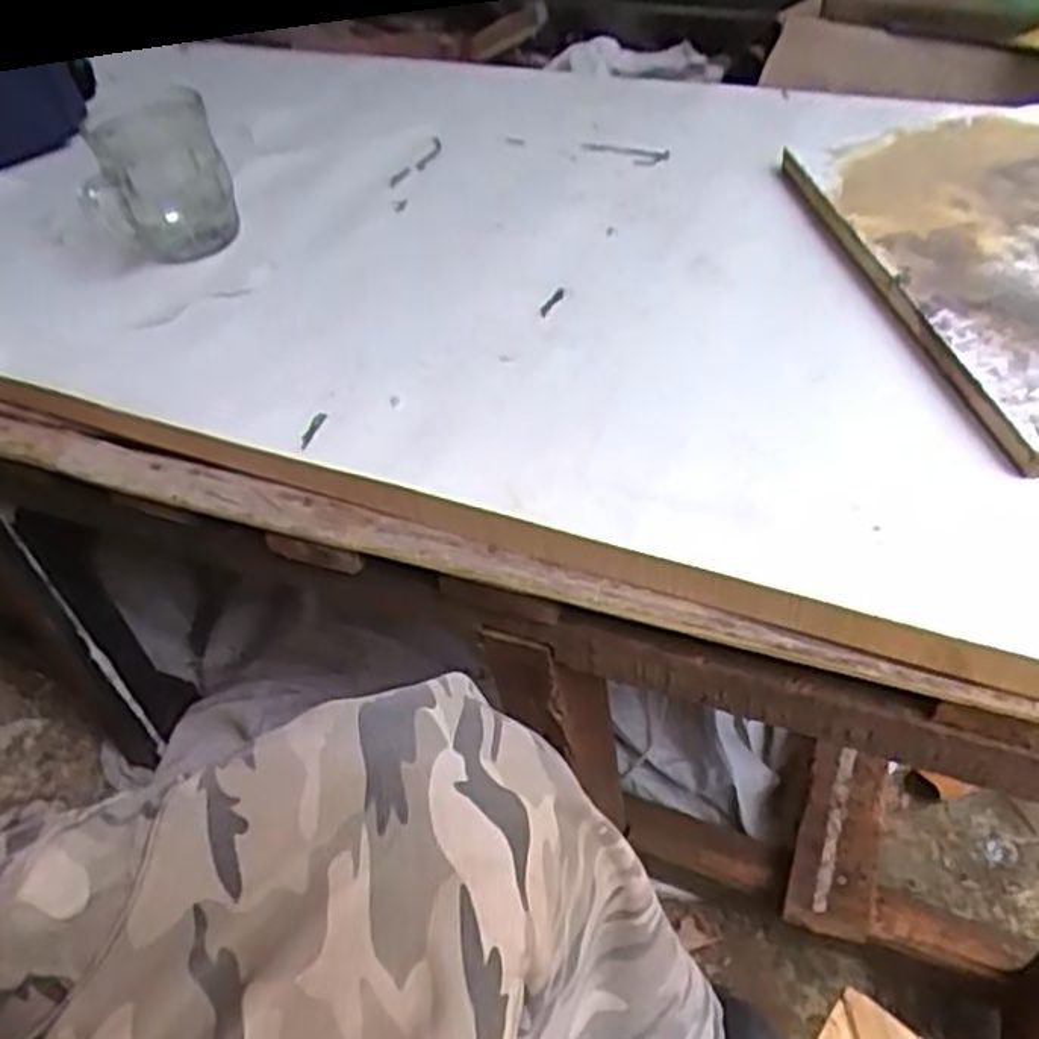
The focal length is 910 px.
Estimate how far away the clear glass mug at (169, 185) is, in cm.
59.0
